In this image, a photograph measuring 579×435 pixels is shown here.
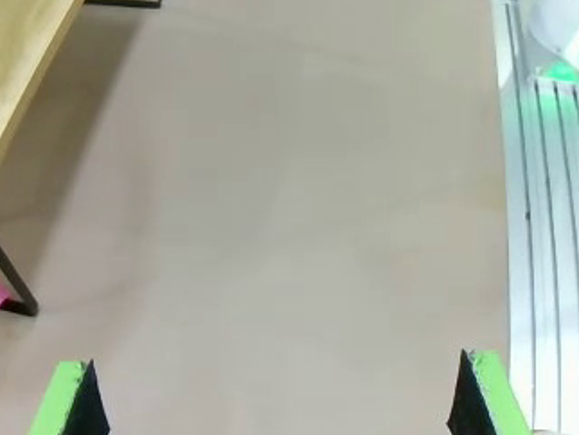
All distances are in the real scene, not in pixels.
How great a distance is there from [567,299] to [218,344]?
420 mm

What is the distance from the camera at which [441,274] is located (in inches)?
21.94

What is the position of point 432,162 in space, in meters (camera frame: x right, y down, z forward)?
(0.139, -0.052, 0.621)

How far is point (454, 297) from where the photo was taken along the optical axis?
1.790ft

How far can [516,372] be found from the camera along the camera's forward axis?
2.144ft

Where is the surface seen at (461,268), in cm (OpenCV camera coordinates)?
(15.1, 4.6, 56.1)

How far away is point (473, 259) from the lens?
56.6 cm

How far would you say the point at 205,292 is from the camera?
54.0 cm

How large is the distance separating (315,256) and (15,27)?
31.6cm

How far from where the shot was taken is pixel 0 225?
0.565m

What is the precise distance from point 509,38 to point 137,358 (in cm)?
73.5

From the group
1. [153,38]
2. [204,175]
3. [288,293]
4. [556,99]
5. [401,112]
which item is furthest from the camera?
[556,99]

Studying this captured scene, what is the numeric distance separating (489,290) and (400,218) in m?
0.104

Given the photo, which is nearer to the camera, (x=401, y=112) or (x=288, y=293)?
(x=288, y=293)

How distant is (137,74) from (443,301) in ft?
1.275

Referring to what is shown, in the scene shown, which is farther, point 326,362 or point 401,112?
point 401,112

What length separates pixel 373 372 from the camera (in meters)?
0.508

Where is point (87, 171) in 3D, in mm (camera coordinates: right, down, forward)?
(-192, -43, 602)

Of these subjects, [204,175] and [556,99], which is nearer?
[204,175]

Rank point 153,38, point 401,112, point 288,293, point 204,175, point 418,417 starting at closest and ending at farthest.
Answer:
point 418,417 → point 288,293 → point 204,175 → point 401,112 → point 153,38

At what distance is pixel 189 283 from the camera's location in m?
0.543

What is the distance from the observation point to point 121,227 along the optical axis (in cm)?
57.1

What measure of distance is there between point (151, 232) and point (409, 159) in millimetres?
252
